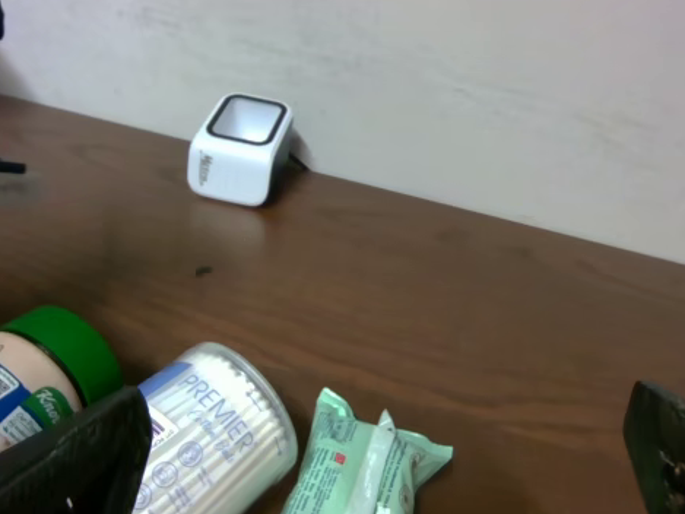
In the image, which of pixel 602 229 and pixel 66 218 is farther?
pixel 602 229

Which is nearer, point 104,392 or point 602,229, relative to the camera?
point 104,392

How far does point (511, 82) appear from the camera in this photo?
0.514m

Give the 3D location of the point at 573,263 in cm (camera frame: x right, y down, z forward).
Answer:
(26.7, 0.8, 52.8)

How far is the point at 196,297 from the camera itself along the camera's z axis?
1.252 ft

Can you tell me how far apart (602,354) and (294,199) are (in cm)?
35.4

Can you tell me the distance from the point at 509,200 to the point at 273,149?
0.293m

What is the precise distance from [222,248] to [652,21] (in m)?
0.482

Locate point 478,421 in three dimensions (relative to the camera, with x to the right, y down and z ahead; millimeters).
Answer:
(92, 111, 314)

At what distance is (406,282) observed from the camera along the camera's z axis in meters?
0.441

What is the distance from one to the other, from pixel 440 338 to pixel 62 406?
260mm

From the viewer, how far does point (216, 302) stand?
37.8 centimetres

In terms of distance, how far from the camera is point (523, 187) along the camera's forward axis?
56.7 centimetres

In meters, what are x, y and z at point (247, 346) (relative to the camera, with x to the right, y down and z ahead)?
(-0.066, 0.064, 0.343)

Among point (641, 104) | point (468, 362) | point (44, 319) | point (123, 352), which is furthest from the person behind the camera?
point (641, 104)

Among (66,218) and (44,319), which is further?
(66,218)

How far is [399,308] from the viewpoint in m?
0.407

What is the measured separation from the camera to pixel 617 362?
0.387 meters

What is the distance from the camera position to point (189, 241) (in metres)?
0.447

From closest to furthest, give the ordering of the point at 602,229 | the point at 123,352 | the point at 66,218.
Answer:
1. the point at 123,352
2. the point at 66,218
3. the point at 602,229

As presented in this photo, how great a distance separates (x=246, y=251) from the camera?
1.459 feet

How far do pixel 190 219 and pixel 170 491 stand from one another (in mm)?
337

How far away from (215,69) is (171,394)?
1.624 feet
